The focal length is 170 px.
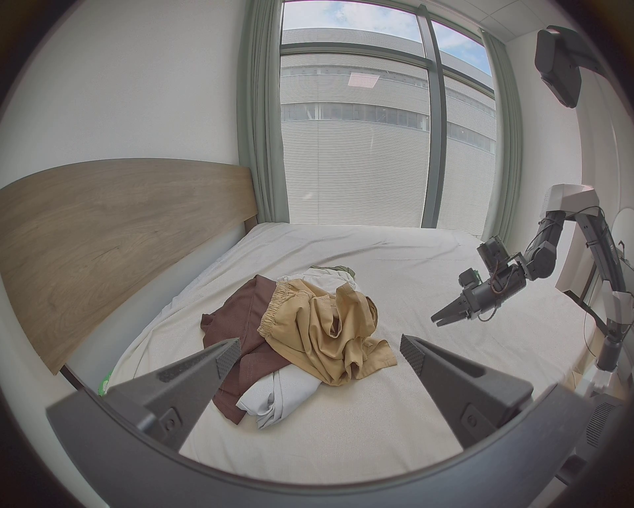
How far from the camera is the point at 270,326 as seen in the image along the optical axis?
11.93 inches

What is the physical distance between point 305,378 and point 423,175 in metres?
1.76

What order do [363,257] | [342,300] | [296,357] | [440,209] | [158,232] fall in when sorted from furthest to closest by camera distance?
[440,209] > [363,257] > [158,232] > [342,300] > [296,357]

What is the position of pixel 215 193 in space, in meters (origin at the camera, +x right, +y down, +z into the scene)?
(-0.538, -0.324, 0.800)

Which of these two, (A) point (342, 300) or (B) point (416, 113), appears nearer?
(A) point (342, 300)

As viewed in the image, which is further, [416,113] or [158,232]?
[416,113]

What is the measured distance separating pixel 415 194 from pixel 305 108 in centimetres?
124.3

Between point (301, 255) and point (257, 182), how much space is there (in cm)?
84.3

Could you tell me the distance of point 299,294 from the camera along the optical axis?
1.097 feet

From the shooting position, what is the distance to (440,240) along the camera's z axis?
3.557ft

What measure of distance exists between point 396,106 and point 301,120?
0.85 m

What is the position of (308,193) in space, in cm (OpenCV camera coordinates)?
(-7.1, -52.4, 143.2)

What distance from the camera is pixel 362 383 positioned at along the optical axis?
0.29 m

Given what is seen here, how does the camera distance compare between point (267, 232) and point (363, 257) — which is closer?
point (363, 257)

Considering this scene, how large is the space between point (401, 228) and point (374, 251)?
66.8cm

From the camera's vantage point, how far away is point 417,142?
1234 mm

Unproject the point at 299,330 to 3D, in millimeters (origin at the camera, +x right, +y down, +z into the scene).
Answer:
(-32, 142, 301)

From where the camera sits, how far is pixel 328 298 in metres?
0.36

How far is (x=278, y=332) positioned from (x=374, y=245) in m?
0.78

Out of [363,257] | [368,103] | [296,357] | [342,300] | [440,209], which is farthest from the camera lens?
[440,209]

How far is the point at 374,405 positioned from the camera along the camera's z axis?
9.51 inches

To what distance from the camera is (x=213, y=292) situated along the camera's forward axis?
1.704ft

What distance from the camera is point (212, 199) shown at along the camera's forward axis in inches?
30.78
